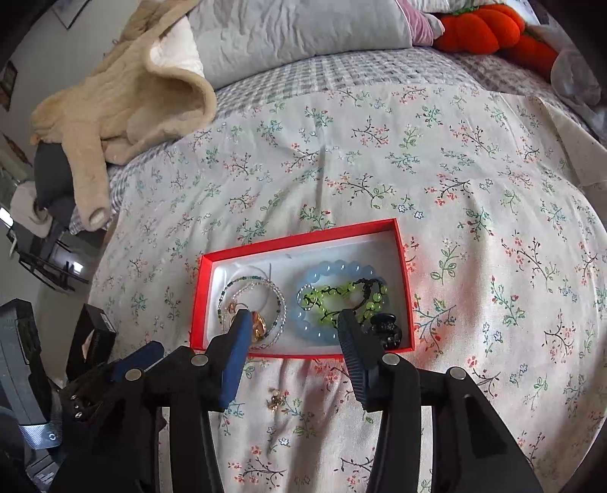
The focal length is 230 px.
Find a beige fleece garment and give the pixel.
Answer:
(125,94)

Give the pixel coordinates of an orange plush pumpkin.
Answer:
(485, 27)

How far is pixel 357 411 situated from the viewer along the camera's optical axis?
0.154 metres

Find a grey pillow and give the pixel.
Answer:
[303,34]

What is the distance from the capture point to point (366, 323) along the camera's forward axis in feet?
0.466

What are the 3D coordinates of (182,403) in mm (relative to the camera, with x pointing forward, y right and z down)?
(54, -35, 45)

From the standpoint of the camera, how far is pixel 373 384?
6.8 cm

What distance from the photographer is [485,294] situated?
15.2cm

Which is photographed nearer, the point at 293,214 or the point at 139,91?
the point at 293,214

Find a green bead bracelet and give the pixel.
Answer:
(343,299)

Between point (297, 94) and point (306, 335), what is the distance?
0.382 m

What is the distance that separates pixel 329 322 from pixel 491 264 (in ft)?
0.525

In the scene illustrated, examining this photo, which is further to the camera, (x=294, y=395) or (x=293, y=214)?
(x=293, y=214)

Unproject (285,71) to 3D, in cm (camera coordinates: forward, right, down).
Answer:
(45.2, -2.9, -46.8)

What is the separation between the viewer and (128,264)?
35.4 cm

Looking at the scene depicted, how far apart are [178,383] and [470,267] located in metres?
0.226

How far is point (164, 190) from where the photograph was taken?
1.498 feet

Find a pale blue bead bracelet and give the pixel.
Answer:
[334, 268]

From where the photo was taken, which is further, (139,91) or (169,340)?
(139,91)

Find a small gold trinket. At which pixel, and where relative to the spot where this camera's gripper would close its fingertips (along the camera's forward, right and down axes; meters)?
[273, 398], offset (0.061, -0.023, 0.097)

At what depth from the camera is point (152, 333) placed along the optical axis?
26.7cm

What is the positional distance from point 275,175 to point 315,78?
0.241m

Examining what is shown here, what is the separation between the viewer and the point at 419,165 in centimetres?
24.7
